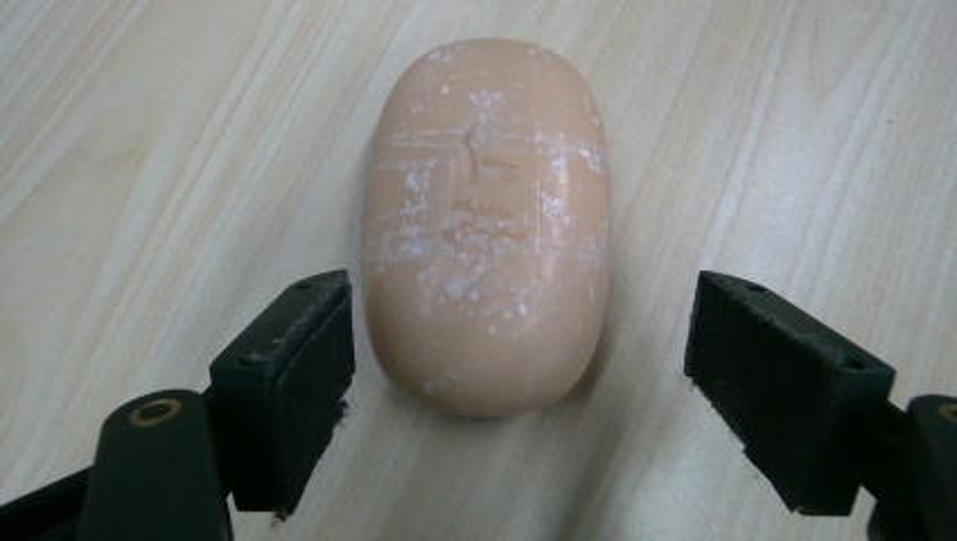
What does the oval peach-coloured soap bar @ (486, 208) measure across (inches)?
I'd say 2.2in.

From the image, estimate how long the oval peach-coloured soap bar @ (486, 208) really is. Measure in inches.
About 3.5in, I think.

